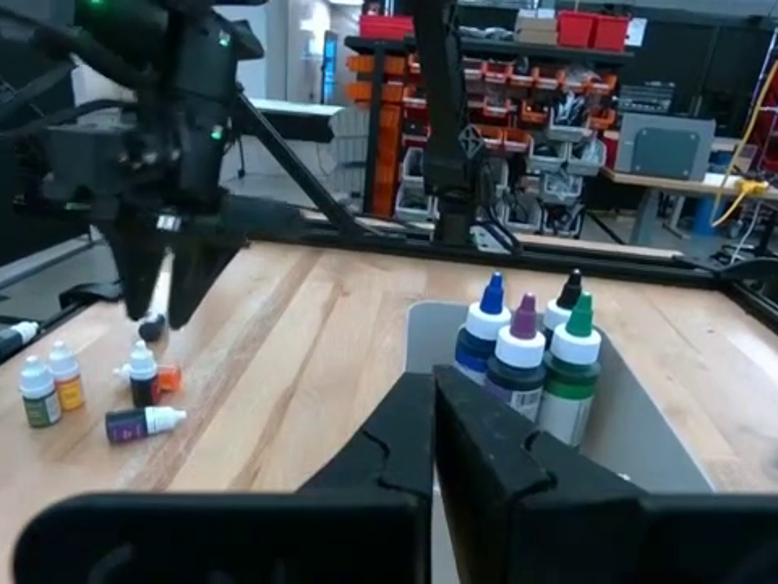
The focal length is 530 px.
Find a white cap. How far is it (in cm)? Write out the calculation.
Location: (38, 380)
Endpoints: (36, 357), (36, 398)
Span in pixels = 398 - 357 = 41 px
True span ≈ 2.6 cm
Depth = focal length * true span / span in pixels = 530 * 2.6 / 41 = 33.6 cm
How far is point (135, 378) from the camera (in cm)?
36.2
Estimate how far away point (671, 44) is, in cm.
372.9
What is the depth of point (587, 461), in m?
0.06
